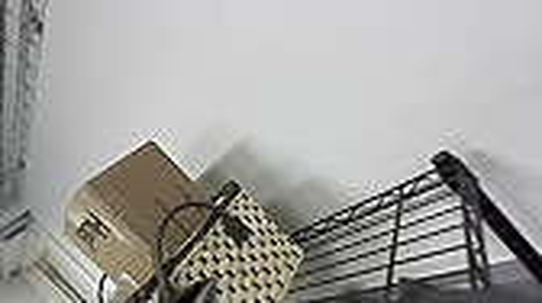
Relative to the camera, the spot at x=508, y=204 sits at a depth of 40.9 centimeters.
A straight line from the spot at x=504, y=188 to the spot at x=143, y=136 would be 77.2 centimeters long.
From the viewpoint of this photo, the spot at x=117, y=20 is 65.3 centimeters away.
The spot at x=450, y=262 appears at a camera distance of 47.8 centimeters.
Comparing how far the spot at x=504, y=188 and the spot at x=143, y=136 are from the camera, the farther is the spot at x=143, y=136.
